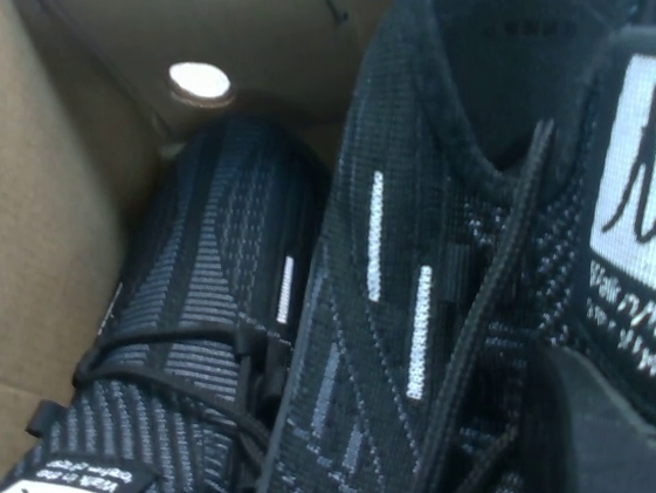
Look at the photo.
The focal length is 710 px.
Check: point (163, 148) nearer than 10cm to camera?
nope
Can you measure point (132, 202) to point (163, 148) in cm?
2.8cm
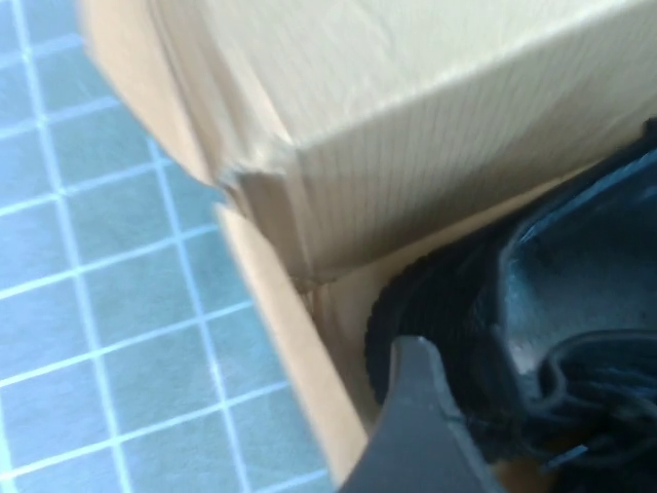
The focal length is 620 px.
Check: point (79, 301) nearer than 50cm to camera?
yep
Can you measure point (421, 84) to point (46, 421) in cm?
22.2cm
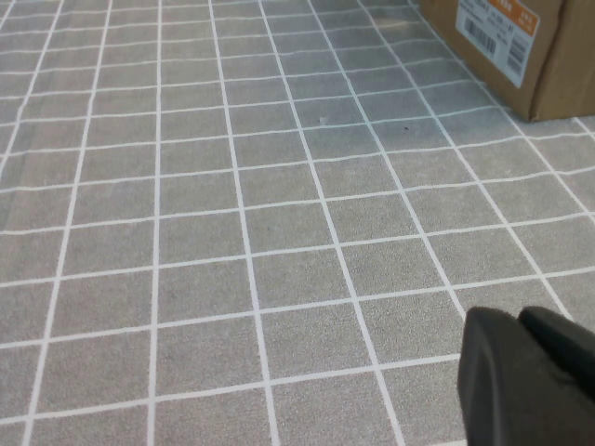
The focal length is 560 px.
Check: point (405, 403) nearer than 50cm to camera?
yep
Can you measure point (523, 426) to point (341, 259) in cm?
23.2cm
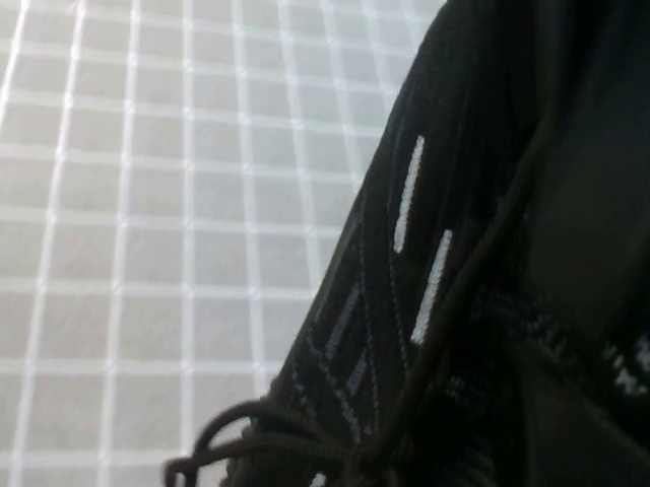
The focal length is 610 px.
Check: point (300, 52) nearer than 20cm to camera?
nope
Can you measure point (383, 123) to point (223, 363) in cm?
23.0cm
